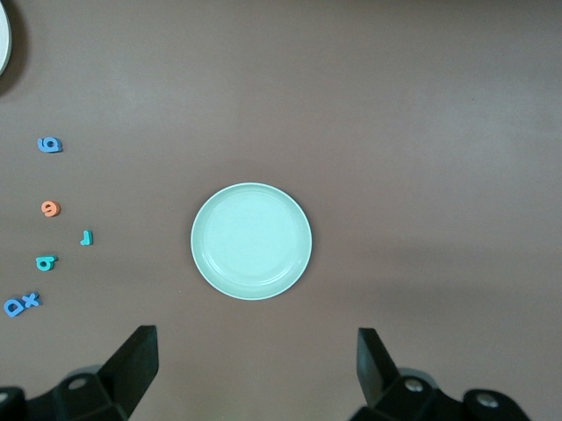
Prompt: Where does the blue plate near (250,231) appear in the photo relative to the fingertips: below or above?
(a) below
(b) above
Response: b

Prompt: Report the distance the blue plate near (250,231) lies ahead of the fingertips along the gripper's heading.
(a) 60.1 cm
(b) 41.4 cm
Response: b

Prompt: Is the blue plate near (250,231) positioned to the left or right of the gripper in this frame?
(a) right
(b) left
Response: b

